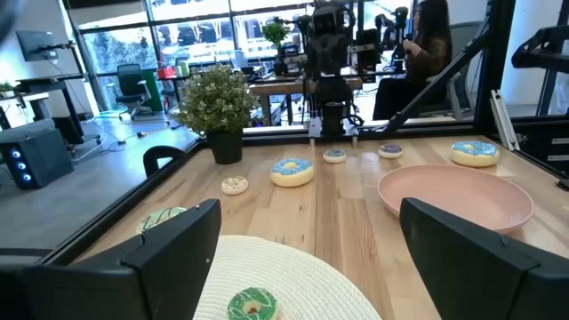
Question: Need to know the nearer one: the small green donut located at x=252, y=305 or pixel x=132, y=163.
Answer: the small green donut located at x=252, y=305

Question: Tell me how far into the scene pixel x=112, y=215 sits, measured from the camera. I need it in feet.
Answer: about 1.5 ft

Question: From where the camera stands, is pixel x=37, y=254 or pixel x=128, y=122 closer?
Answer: pixel x=37, y=254

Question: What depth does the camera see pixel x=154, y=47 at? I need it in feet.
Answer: about 13.5 ft

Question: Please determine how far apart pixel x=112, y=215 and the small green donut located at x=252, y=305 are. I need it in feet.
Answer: about 1.0 ft

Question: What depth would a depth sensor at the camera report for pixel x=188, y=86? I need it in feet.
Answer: about 1.9 ft

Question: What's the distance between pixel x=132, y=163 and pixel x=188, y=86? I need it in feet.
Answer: about 10.5 ft

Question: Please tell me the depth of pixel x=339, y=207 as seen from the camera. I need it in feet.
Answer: about 1.5 ft

